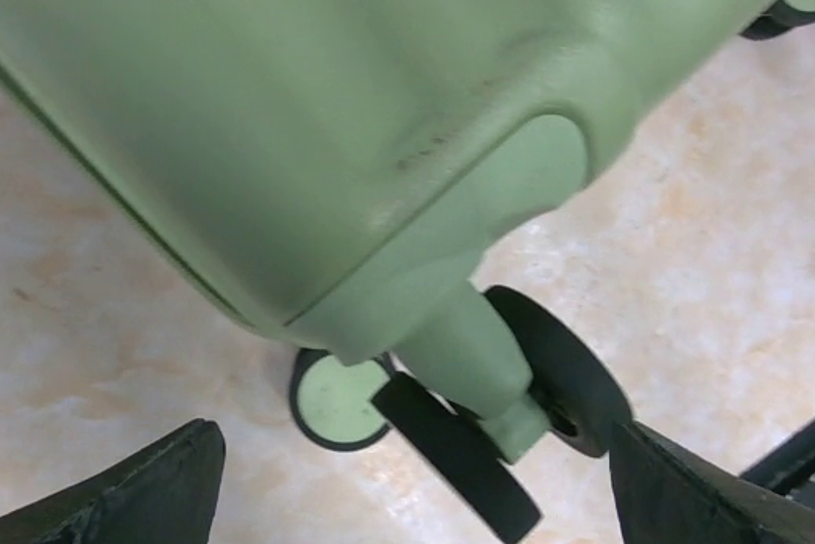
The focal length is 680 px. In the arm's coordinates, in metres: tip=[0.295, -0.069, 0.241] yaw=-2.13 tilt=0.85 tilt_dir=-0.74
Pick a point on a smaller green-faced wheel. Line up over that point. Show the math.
Smaller green-faced wheel: pixel (339, 420)
Where the gripper would land: (385, 414)
Offset right in the image ≈ 0.003 m
Offset up in the image ≈ -0.023 m
Image right, in the arm's axes = (cos(yaw), sin(yaw)) = (cos(-2.13), sin(-2.13)) = (-0.531, -0.848)
Image up, in the arm's axes = (-sin(yaw), cos(yaw)) = (0.848, -0.531)
Move = offset right × image right + offset up × image up = 0.003 × (-0.531, -0.848) + (-0.023) × (0.848, -0.531) = (-0.021, 0.010) m
Goal = tip + move = (0.295, -0.069) + (-0.021, 0.010) = (0.274, -0.059) m
Distance to move = √((-0.021)² + 0.010²) = 0.023 m
Lined up to begin with (within 0.02 m)? 0.023 ≥ 0.02, so no
